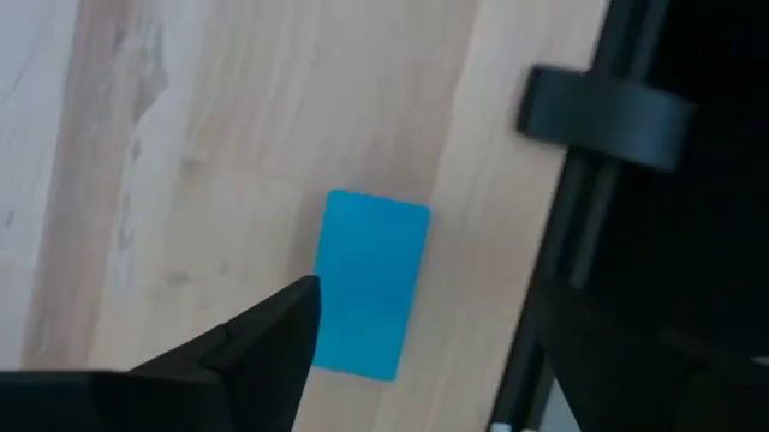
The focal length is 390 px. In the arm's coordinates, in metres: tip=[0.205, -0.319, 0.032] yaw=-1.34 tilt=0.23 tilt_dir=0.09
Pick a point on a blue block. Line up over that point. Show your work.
Blue block: pixel (373, 285)
Where the gripper would land: (418, 275)
Gap right in the picture ≈ -0.014 m
Gap up in the picture ≈ -0.004 m
Picture right, in the arm's axes = (cos(yaw), sin(yaw)) = (cos(-1.34), sin(-1.34)) = (0.229, -0.973)
Picture up, in the arm's axes = (-sin(yaw), cos(yaw)) = (0.973, 0.229)
Move = gap right × picture right + gap up × picture up = -0.014 × (0.229, -0.973) + (-0.004) × (0.973, 0.229) = (-0.007, 0.013) m
Target = tip + move = (0.205, -0.319) + (-0.007, 0.013) = (0.198, -0.306) m
Distance to move = √((-0.007)² + 0.013²) = 0.015 m
Lined up before the move (within 0.02 m)? 0.015 < 0.02, so yes
